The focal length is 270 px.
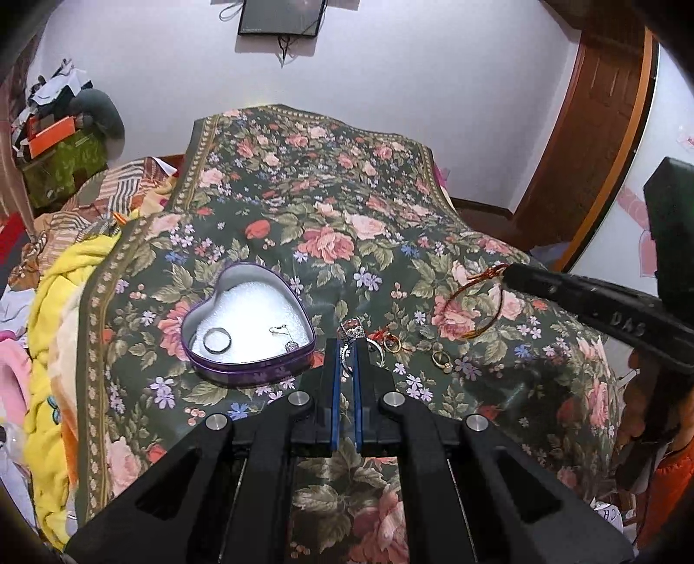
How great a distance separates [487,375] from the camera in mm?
214

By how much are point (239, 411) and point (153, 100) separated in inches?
63.35

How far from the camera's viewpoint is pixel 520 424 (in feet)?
0.559

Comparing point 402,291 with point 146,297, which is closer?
point 146,297

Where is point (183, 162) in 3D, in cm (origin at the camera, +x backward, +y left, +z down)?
(-47.8, 37.2, -26.4)

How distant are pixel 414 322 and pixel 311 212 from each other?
0.172 meters

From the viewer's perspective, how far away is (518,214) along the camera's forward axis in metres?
1.885

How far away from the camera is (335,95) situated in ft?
3.916

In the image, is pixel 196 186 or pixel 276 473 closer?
pixel 276 473

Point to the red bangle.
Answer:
(472, 306)

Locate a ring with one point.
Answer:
[217, 339]

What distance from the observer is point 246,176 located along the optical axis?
1.654 feet

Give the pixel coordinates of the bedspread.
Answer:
[347,208]

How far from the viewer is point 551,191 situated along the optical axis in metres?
1.474

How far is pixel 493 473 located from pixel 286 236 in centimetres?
26.3

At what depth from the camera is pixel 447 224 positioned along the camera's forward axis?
2.005 feet

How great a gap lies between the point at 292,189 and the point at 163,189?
32.5cm

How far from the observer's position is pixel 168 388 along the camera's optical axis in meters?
0.149

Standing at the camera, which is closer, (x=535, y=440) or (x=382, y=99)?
(x=535, y=440)

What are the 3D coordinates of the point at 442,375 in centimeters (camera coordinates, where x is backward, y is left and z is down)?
(-22.0, -8.6, 8.8)
